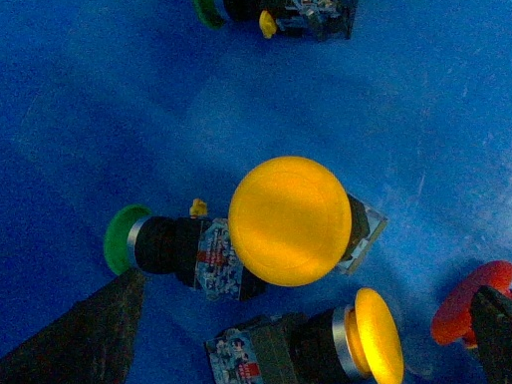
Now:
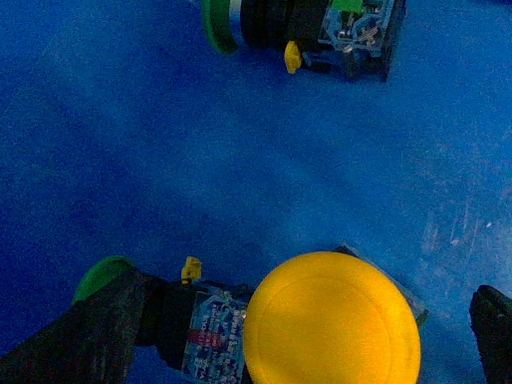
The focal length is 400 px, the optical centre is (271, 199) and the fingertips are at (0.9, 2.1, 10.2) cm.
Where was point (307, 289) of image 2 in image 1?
[270, 182]
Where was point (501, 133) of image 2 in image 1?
[445, 71]
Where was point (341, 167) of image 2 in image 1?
[316, 115]
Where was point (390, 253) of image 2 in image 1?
[360, 181]
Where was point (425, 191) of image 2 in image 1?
[385, 126]
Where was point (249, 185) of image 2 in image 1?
[242, 139]
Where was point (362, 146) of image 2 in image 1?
[332, 95]
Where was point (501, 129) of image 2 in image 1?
[445, 67]
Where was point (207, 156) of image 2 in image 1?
[207, 119]
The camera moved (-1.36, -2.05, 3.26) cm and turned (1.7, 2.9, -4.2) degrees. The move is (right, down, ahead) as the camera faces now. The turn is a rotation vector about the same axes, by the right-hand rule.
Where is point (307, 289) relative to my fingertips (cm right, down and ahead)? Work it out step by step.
In image 1: (270, 182)
Lens distortion: small
With the camera's turn undone = (270, 182) rotated by (-1.7, -2.9, 4.2) degrees = (251, 193)
Parallax in y = 193 − 289 = -96 px
Pixels from centre = 193 − 199 = -6 px
Depth = (focal length × move down − pixels from centre × move ahead) / parallax = (400 × (-2.05) − (-6) × 3.26) / (-96) = (-820 − (-19.56)) / (-96) = -800.44 / (-96) = 8.3 cm
Right of the camera = (x − centre x) × depth / focal length = (307 − 271) × 8.3 / 400 = 0.7 cm
Down from the camera = (y − centre y) × depth / focal length = (289 − 199) × 8.3 / 400 = 1.9 cm
Offset = (right, down, depth) − fingertips = (0.7, 1.9, 8.3) − (0.9, 2.1, 10.2) = (-0.2, -0.2, -1.9) cm
Between the fingers? maybe
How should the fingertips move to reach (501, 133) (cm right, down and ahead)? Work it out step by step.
In image 1: (445, 71)
Lens distortion: small
With the camera's turn undone = (445, 71) rotated by (-1.7, -2.9, 4.2) degrees = (428, 98)
Parallax in x = 428 − 501 = -73 px
Pixels from centre = 428 − 271 = 157 px
Depth = (focal length × move right − pixels from centre × move ahead) / parallax = (400 × (-1.36) − 157 × 3.26) / (-73) = (-544 − 511.82) / (-73) = -1055.82 / (-73) = 14.5 cm
Right of the camera = (x − centre x) × depth / focal length = (501 − 271) × 14.5 / 400 = 8.3 cm
Down from the camera = (y − centre y) × depth / focal length = (133 − 199) × 14.5 / 400 = -2.4 cm
Offset = (right, down, depth) − fingertips = (8.3, -2.4, 14.5) − (0.9, 2.1, 10.2) = (7.4, -4.5, 4.3) cm
Between the fingers? no
